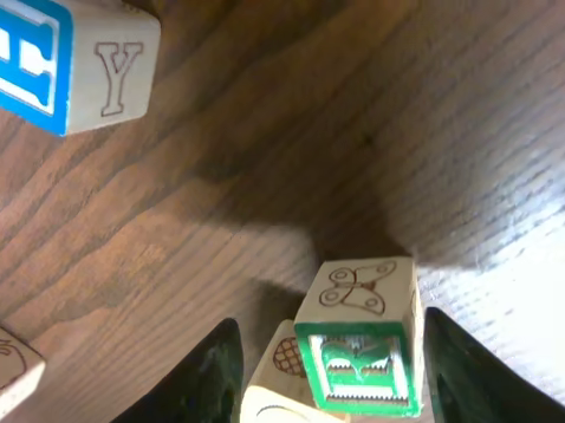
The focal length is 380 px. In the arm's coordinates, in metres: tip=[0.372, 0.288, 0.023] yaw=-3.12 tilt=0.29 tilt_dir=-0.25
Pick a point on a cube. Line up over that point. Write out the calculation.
Cube: pixel (358, 321)
Going straight down, the gripper lands at: (322, 348)
Error right in the image: about 0.009 m
Error up in the image: about 0.009 m
Image right, in the arm's axes = (cos(yaw), sin(yaw)) = (cos(-3.12), sin(-3.12)) = (-1.000, -0.022)
Image up, in the arm's axes = (-sin(yaw), cos(yaw)) = (0.022, -1.000)
Move = error right * image right + error up * image up = 0.009 * (-1.000, -0.022) + 0.009 * (0.022, -1.000) = (-0.009, -0.009) m
Target = tip + move = (0.372, 0.288) + (-0.009, -0.009) = (0.363, 0.279) m
Length of the move = sqrt((-0.009)^2 + (-0.009)^2) = 0.013 m
Lined up before moving (within 0.02 m)? 0.013 < 0.02, so yes
